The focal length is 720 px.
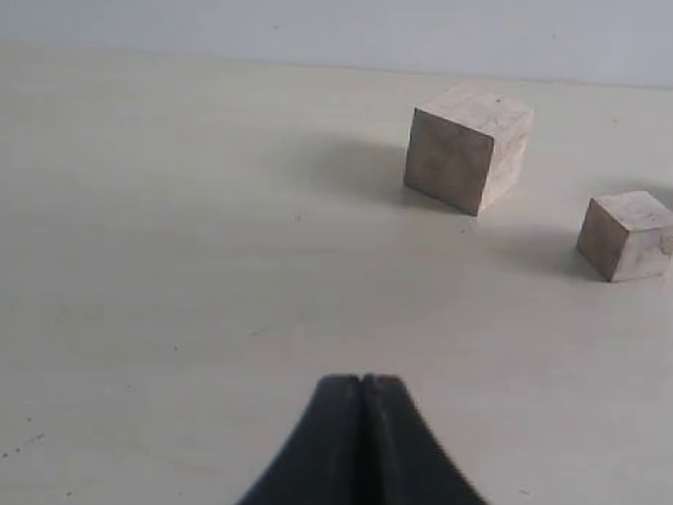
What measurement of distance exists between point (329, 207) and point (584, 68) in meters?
0.331

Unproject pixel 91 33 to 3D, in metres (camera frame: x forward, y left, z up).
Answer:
(0.655, 0.218, 0.197)

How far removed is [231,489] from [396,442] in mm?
227

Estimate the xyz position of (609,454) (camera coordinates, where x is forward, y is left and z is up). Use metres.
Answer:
(0.321, -0.121, -0.089)

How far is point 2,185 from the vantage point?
475mm

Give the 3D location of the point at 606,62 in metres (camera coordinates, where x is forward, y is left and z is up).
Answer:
(0.659, -0.249, 0.175)

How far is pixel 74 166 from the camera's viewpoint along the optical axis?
49.9 centimetres

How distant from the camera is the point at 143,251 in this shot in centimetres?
42.6

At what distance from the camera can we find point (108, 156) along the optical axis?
512 millimetres

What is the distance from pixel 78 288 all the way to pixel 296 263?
0.392 feet

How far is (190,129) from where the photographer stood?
1.805ft

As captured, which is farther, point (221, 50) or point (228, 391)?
point (221, 50)

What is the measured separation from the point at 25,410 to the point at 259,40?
0.423 m

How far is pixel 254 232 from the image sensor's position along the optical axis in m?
0.448

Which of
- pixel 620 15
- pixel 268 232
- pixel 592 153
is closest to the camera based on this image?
pixel 268 232

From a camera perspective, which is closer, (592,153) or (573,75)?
(592,153)

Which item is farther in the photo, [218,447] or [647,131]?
[647,131]

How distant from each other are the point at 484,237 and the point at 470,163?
0.048 m

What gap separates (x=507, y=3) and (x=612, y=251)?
30.9 cm

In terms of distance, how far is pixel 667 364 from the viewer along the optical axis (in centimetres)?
36.9

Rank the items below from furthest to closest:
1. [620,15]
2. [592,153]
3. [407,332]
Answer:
[620,15], [592,153], [407,332]

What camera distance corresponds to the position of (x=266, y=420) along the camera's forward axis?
1.087 feet

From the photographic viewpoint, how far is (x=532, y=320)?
392 mm
